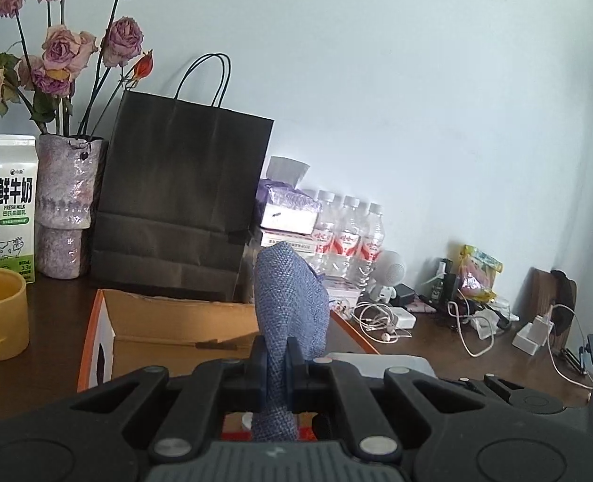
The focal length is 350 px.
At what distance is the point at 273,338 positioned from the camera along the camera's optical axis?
0.443 feet

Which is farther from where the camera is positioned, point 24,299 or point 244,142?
point 244,142

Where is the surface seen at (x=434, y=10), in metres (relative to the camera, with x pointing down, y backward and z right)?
(-0.579, -0.696, 0.354)

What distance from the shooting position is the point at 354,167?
2.431ft

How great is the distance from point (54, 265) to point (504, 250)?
1.186m

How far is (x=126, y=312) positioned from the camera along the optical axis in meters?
0.395

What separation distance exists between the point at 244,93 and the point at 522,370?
0.810 meters

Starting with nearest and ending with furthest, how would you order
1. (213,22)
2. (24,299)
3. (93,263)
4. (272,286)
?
(272,286) < (24,299) < (93,263) < (213,22)

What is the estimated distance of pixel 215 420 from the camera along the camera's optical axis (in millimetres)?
74

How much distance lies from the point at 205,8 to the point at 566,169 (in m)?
1.297

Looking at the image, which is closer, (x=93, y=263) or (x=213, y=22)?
(x=93, y=263)

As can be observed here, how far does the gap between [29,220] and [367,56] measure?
28.16 inches

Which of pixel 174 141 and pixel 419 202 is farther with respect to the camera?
pixel 419 202

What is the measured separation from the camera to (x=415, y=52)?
0.711 meters

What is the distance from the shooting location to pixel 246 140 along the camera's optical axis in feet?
1.781

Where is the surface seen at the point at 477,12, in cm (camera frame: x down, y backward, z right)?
(-64.2, -73.5, 51.4)

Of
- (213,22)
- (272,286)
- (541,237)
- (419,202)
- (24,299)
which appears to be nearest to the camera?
(272,286)

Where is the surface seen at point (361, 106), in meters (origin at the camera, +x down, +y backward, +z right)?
(-0.287, -0.708, 0.140)

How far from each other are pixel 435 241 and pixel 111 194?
2.495 ft

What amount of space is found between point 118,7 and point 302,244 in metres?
0.565

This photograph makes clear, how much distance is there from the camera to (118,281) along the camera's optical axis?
532 millimetres

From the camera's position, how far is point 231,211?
1.861 feet

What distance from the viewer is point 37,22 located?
432mm
